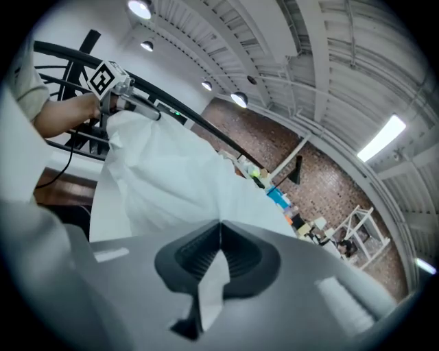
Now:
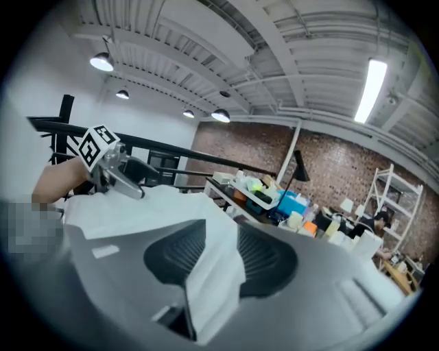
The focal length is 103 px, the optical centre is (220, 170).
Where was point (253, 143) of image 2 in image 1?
[259, 137]
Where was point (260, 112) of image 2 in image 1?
[277, 110]
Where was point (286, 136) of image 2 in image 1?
[291, 142]
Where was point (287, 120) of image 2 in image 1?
[298, 128]
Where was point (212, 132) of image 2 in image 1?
[223, 111]
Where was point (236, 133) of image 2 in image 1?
[247, 121]
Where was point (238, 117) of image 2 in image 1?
[254, 107]
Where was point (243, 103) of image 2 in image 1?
[265, 96]
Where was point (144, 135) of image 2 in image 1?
hidden
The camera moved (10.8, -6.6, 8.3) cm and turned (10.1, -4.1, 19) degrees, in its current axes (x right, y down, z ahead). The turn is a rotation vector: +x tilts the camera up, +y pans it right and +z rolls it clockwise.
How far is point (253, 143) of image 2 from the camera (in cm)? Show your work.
Same point in image 1: (259, 137)
Lens distortion: small
Without the rotation = (259, 137) rotated by (-10.1, 4.1, -19) degrees = (256, 144)
Shift in x = 256 - 253 = 3 px, too small to triangulate
Estimated depth ≈ 329.6 cm
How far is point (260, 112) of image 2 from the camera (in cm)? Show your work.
Same point in image 1: (277, 110)
Lens distortion: too large to triangulate
Estimated depth ≈ 326.4 cm
